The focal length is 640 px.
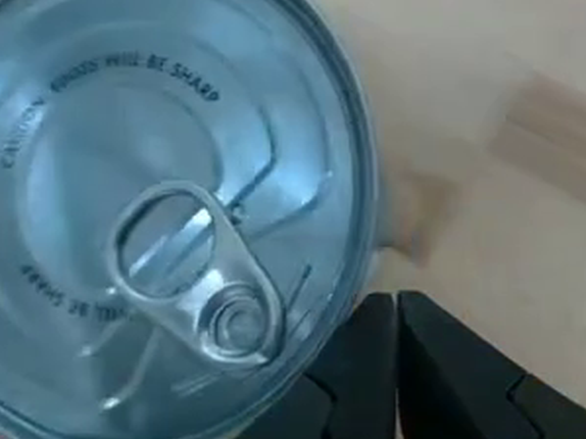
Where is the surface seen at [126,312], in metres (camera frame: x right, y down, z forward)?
(-0.030, 0.017, 0.118)

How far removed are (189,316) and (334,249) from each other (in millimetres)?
28

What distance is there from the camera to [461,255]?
122 mm

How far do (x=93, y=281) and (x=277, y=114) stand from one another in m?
0.045

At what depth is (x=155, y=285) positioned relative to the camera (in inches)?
4.65

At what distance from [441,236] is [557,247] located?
22mm

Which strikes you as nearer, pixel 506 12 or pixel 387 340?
pixel 387 340

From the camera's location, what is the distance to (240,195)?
0.388 feet

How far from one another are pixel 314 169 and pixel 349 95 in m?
0.015

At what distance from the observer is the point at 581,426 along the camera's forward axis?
0.062 meters

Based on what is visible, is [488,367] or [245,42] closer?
[488,367]

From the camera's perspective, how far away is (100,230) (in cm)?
12.1

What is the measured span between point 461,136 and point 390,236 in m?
0.024

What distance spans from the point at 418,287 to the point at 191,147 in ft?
0.166

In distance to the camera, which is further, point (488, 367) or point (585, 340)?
point (585, 340)

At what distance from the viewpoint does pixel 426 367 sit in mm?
82

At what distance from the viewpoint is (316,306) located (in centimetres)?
11.5

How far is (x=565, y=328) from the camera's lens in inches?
4.57

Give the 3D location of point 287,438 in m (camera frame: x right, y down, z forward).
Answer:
(0.000, 0.021, 0.061)

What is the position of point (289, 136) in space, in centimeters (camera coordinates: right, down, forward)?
(0.0, -1.5, 11.8)

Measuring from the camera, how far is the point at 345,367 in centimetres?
7.7
